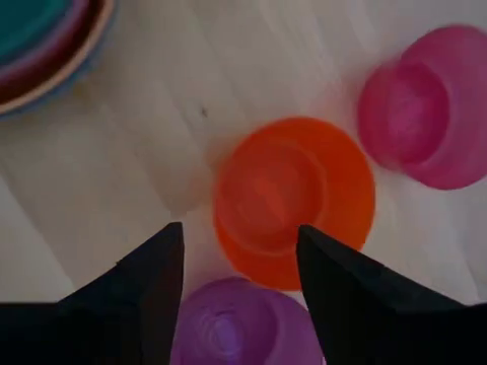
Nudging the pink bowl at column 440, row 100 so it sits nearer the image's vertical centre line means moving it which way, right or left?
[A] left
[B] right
A
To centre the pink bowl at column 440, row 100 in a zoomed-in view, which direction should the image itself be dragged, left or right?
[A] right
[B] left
B
